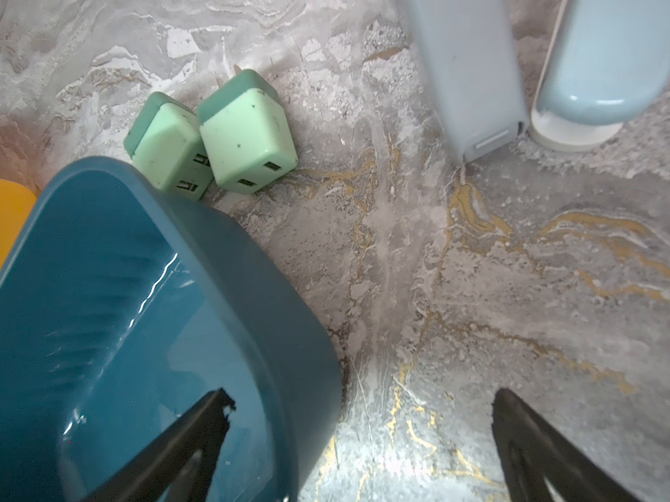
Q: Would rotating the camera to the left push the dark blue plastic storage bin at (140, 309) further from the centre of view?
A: no
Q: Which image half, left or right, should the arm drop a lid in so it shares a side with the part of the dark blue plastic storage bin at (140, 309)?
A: left
